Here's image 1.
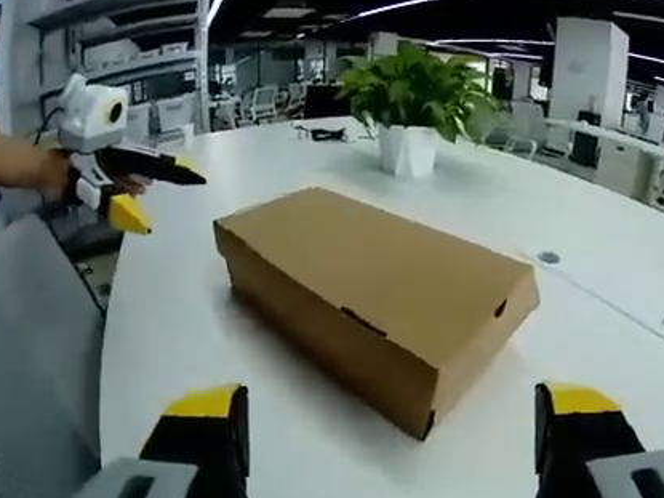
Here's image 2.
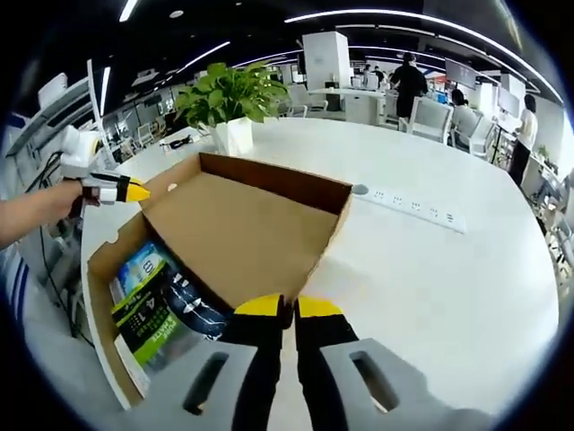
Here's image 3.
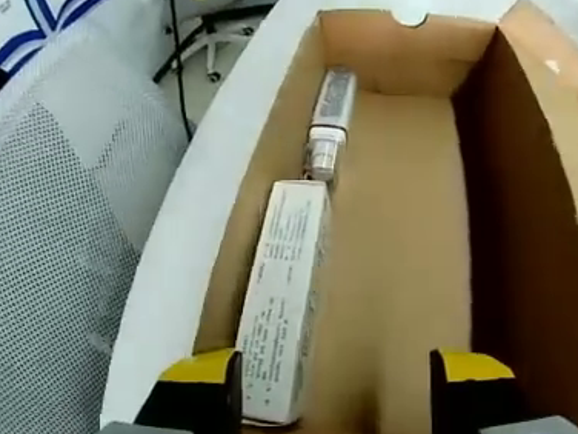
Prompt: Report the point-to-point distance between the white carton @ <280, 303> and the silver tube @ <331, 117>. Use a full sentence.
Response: The Euclidean distance from the white carton @ <280, 303> to the silver tube @ <331, 117> measures 6.1 inches.

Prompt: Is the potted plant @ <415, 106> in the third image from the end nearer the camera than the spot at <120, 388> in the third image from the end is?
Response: No

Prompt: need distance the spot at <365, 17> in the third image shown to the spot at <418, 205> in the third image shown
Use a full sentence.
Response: The real-world distance between the spot at <365, 17> in the third image shown and the spot at <418, 205> in the third image shown is approximately 6.2 inches.

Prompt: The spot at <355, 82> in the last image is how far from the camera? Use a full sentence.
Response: The spot at <355, 82> in the last image lies at roughly 10.5 inches from the camera.

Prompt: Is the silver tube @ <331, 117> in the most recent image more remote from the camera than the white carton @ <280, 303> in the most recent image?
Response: Yes

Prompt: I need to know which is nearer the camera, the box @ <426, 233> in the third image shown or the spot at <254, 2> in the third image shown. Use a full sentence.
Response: In the comparison between the box @ <426, 233> in the third image shown and the spot at <254, 2> in the third image shown, the closer to the camera is the box @ <426, 233> in the third image shown.

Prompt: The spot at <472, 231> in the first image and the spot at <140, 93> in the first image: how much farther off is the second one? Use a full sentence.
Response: The extra depth of the spot at <140, 93> in the first image over the spot at <472, 231> in the first image is 162.9 inches.

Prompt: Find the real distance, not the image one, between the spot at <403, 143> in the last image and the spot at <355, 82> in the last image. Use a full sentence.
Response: The direct distance between the spot at <403, 143> in the last image and the spot at <355, 82> in the last image works out to 2.8 inches.

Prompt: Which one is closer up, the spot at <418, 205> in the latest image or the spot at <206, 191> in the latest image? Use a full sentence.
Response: Between the spot at <418, 205> in the latest image and the spot at <206, 191> in the latest image, the one that comes first in depth is the spot at <418, 205> in the latest image.

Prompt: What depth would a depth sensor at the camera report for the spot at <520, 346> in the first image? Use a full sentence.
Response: The camera depth at the spot at <520, 346> in the first image is 11.4 inches.

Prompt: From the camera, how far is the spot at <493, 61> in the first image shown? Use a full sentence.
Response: Judging by eye, the spot at <493, 61> in the first image shown is 196.6 inches from the camera.

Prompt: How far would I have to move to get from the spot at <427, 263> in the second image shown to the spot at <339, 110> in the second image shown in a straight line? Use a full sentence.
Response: A string stretched from the spot at <427, 263> in the second image shown to the spot at <339, 110> in the second image shown would measure 173.0 inches.

